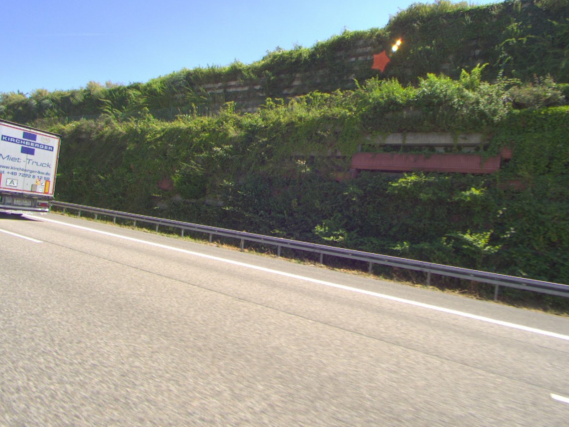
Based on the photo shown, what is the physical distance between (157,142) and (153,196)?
166 inches

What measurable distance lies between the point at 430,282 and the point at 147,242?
35.2 ft

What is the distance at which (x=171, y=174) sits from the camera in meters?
23.2

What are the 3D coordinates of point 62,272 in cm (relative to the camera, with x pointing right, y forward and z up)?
(-420, 668, -108)

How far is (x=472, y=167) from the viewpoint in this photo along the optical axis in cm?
1425

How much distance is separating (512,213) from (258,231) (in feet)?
36.2

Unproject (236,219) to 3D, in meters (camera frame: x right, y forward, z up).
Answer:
(-2.62, 19.18, -0.34)

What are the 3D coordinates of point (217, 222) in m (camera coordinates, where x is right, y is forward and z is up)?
(-3.74, 19.70, -0.48)

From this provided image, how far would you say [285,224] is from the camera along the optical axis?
57.6 ft

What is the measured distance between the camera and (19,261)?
7134mm

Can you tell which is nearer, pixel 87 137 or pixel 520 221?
pixel 520 221

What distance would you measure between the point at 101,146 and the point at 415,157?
24469mm

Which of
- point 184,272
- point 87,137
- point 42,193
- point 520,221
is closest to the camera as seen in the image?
point 184,272

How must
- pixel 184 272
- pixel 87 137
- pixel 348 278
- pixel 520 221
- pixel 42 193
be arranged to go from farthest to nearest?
pixel 87 137 → pixel 42 193 → pixel 520 221 → pixel 348 278 → pixel 184 272

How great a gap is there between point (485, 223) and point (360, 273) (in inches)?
211

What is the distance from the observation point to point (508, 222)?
13.0m

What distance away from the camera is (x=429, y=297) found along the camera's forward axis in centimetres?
934

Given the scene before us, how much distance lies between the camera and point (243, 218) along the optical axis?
1931 centimetres

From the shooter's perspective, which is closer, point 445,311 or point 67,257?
point 445,311

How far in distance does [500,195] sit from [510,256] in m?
2.29

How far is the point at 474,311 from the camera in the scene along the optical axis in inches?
324

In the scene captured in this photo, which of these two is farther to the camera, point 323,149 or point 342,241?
point 323,149

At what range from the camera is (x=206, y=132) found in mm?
23649
